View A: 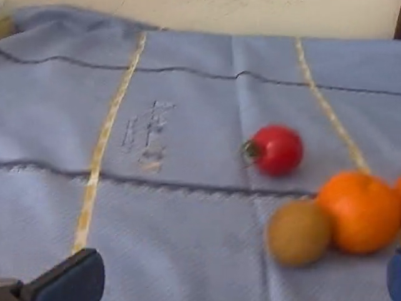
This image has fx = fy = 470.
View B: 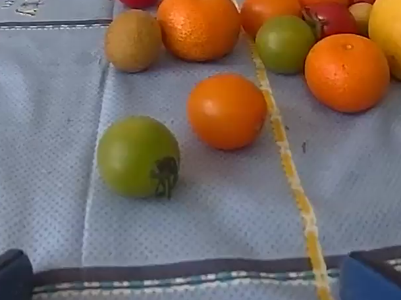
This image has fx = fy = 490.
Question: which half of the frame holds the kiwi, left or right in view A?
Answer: Right.

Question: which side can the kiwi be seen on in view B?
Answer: Left.

